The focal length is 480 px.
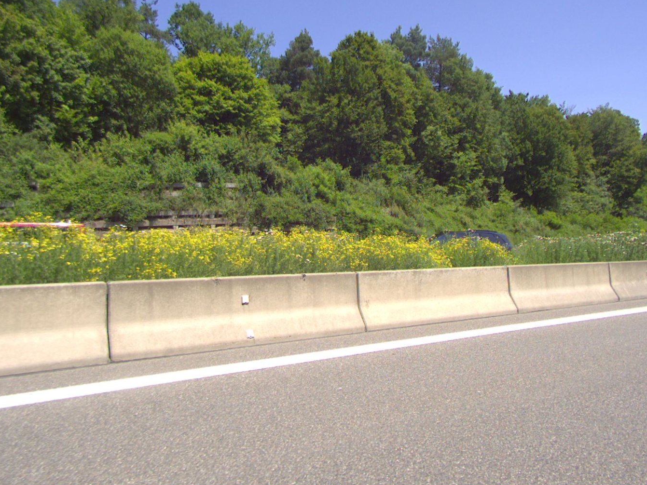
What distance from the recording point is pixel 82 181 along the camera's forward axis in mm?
25792

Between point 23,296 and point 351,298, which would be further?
point 351,298

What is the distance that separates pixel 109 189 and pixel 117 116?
11.2 meters

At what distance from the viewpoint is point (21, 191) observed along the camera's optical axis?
24060 millimetres

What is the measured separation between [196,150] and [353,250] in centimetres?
2554

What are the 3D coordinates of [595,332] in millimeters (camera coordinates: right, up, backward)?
(3844, -1231, -7035)

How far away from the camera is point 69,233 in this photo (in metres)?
5.78

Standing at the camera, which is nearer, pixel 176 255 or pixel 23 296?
pixel 23 296

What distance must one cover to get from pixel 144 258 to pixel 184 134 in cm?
2564

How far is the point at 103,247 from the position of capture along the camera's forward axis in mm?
6044

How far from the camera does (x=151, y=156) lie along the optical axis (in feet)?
93.8

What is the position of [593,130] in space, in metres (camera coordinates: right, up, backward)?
(45.06, 18.12, -81.91)

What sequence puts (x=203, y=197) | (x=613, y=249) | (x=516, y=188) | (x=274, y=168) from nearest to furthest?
(x=613, y=249) < (x=203, y=197) < (x=274, y=168) < (x=516, y=188)

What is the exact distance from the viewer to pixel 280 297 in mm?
6416

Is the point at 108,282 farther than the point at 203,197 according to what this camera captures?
No

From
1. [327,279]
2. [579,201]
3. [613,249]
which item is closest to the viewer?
[327,279]

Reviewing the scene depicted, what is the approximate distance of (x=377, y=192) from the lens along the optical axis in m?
40.8

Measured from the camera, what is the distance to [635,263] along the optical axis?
38.8 ft

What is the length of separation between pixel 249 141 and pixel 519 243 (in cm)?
2384

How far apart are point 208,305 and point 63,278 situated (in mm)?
1699

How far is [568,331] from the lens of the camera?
23.6 feet

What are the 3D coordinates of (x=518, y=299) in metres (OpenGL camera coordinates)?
(3.60, -1.01, -9.06)

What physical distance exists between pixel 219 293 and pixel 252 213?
25.6 m
